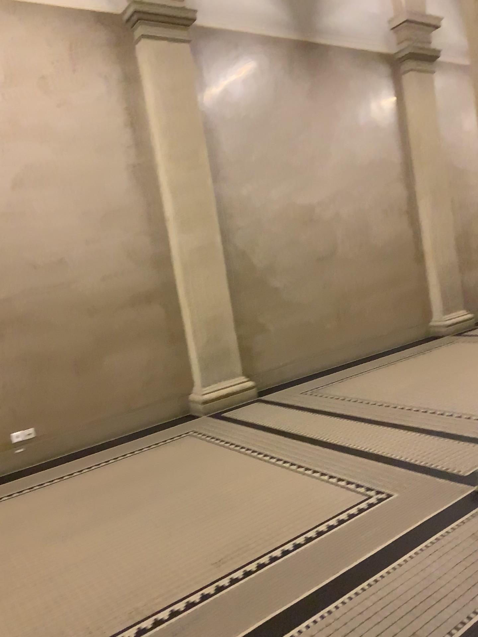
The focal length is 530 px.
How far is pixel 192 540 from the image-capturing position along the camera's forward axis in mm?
2928

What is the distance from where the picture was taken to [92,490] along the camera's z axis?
13.0 ft

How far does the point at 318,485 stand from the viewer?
3.42 m

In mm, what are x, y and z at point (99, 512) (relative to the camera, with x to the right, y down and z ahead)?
(-919, 1337, 3523)

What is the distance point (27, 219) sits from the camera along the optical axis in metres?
4.89

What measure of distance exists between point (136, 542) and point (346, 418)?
2.27 m

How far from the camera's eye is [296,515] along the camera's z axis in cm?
303

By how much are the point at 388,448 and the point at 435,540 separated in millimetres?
1334

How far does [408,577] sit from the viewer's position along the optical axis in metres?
2.27

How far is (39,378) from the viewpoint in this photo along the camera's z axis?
4.92 meters

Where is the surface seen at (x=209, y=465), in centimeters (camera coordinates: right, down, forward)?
(-22, 119, 409)

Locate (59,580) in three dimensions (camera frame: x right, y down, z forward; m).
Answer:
(-0.92, 1.38, 2.73)

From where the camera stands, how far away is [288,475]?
3.66m

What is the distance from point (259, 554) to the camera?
8.71 feet

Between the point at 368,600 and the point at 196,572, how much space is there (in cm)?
84
